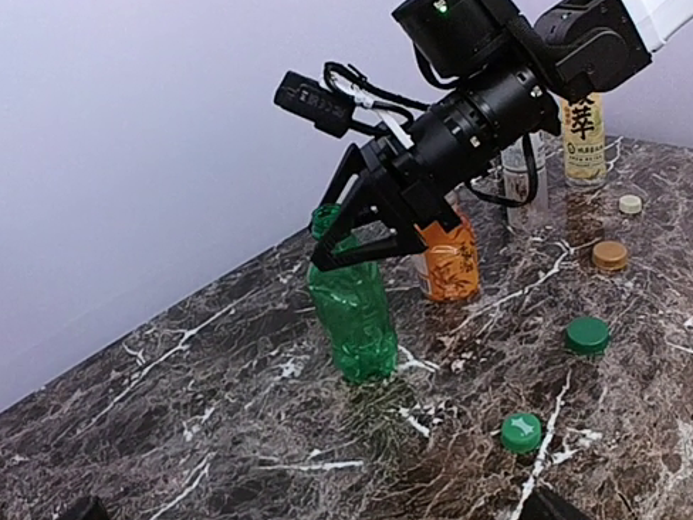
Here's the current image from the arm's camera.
Query: I need to know if the spot at pixel x=26, y=303 is closer than 100 centimetres to the camera. Reply YES or NO.
Result: YES
Query: Nearer to camera: the spot at pixel x=639, y=149, or the green bottle at x=354, y=310?
Result: green bottle at x=354, y=310
Query: I need to know which of the spot at pixel x=389, y=84 and the spot at pixel x=98, y=458 is farther from the camera.
Result: spot at pixel x=389, y=84
